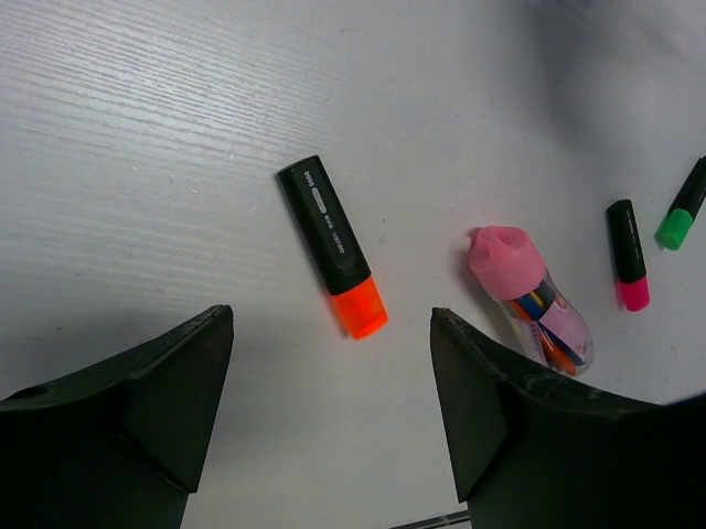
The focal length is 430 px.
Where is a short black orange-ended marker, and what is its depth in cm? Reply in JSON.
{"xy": [332, 243], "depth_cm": 23.1}
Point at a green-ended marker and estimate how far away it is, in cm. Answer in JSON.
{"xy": [675, 226], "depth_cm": 41.2}
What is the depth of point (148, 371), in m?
0.088
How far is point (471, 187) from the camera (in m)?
0.292
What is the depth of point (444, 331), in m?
0.127
